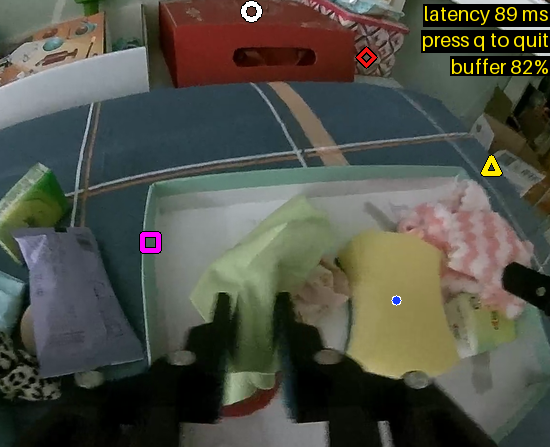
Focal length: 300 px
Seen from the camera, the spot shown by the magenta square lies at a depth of one hundred seventy-two millimetres.
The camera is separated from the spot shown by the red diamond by five hundred eighty-two millimetres.
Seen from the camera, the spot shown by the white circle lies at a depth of four hundred forty-two millimetres.
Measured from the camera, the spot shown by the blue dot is one hundred sixty-four millimetres away.
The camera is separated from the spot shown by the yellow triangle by three hundred forty-eight millimetres.
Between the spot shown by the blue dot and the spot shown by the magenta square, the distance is one hundred fifty-four millimetres.
